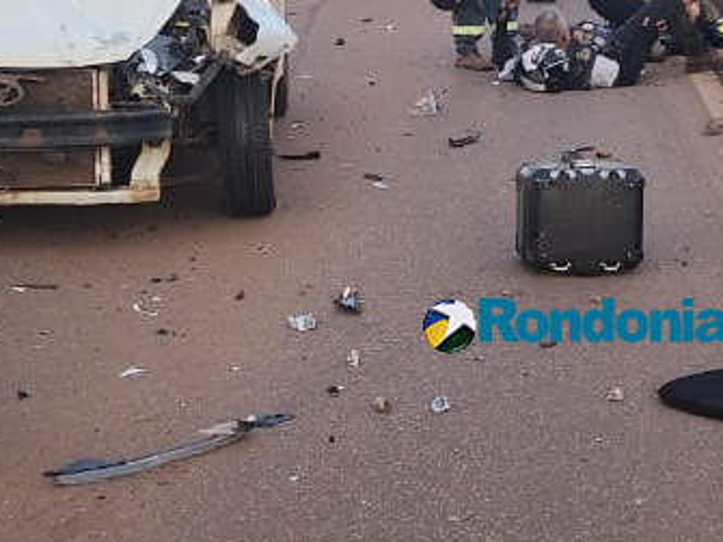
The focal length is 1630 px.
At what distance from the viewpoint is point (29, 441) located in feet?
15.9

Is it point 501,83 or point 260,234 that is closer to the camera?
point 260,234

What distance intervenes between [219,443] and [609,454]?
112 cm

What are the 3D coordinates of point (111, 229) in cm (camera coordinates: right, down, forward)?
(-106, -18, 722)

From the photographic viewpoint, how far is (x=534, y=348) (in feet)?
18.5

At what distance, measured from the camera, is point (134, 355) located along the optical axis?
5577 mm

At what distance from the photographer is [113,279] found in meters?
6.48

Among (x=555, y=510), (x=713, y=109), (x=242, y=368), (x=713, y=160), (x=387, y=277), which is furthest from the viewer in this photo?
(x=713, y=109)

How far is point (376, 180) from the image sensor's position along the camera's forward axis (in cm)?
826

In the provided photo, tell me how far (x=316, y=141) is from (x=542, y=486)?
5.09 meters

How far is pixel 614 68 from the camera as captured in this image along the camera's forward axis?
1124 centimetres

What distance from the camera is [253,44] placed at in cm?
708

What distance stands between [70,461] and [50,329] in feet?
4.06

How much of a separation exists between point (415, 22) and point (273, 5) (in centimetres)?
656

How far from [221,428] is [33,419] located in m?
0.56

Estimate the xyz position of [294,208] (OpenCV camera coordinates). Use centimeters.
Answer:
(-30, -29, 765)

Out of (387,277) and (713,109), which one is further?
(713,109)

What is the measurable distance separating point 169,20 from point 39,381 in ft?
6.71

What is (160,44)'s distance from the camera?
681cm

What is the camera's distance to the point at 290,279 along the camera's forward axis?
6.45 meters

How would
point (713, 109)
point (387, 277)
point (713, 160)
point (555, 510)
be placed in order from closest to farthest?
point (555, 510) → point (387, 277) → point (713, 160) → point (713, 109)

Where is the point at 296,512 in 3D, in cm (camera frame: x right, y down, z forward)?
(-16, 63, 430)
